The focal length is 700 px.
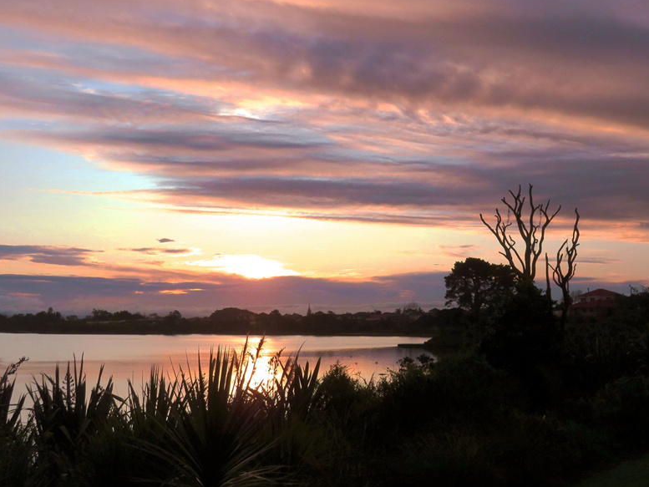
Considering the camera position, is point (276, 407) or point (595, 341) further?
point (595, 341)

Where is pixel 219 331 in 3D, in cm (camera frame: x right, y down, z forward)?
(-829, 692, 5564)

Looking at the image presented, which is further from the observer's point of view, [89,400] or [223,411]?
[89,400]

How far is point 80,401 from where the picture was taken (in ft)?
33.5

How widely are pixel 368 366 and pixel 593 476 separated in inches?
490

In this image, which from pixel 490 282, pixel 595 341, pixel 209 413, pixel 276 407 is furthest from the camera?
pixel 490 282

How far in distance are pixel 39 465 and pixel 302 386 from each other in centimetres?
368

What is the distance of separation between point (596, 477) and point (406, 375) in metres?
4.00

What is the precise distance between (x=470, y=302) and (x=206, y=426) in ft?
141

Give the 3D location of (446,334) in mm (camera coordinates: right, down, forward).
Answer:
(8346, 6227, 48046)

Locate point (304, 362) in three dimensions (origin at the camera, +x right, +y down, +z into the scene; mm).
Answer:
(-329, 1975, 11661)

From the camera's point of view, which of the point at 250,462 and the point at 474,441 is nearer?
the point at 250,462

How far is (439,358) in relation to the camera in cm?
1578

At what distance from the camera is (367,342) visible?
5553 cm

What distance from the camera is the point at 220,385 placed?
25.7 feet

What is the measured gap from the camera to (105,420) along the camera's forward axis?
863cm

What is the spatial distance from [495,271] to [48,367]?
31.1m

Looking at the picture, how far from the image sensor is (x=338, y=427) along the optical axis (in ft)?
36.3

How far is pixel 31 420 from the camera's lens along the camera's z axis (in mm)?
9612

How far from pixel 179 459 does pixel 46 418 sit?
3509mm

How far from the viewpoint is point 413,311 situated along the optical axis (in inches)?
2729

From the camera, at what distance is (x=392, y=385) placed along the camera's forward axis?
1286 centimetres

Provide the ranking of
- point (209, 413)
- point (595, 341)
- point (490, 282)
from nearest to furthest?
point (209, 413) < point (595, 341) < point (490, 282)
